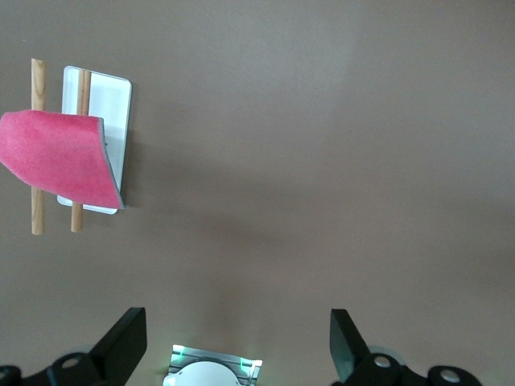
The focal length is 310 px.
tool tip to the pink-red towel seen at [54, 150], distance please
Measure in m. 0.376 m
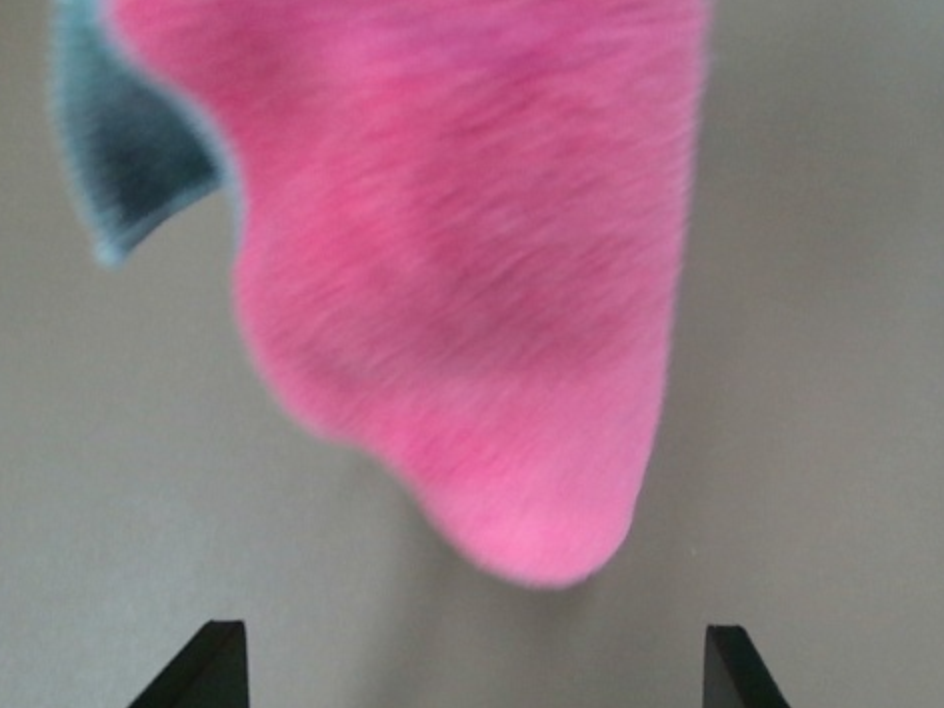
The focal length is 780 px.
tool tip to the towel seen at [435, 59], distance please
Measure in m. 0.116 m
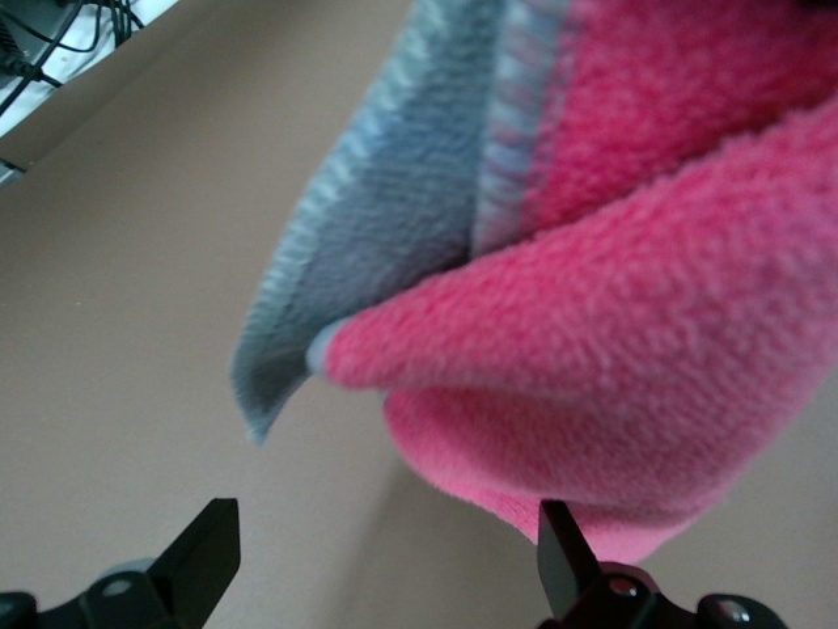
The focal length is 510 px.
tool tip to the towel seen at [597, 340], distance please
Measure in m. 0.108 m
